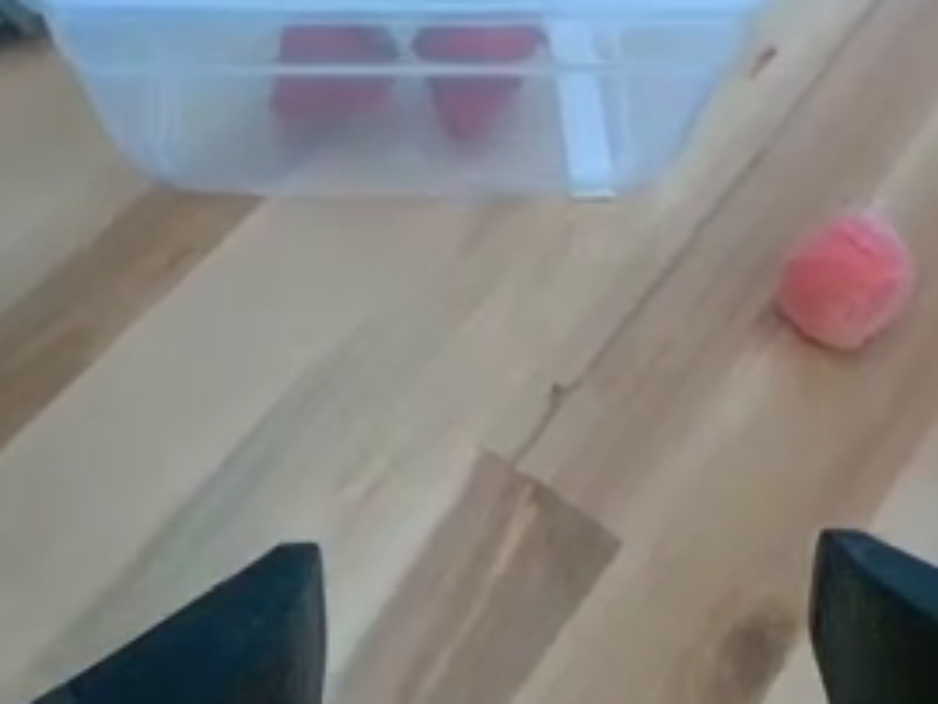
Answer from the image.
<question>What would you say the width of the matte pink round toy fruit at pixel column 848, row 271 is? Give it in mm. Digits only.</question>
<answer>33</answer>
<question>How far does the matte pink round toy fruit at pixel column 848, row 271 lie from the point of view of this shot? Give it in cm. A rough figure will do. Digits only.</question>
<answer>28</answer>
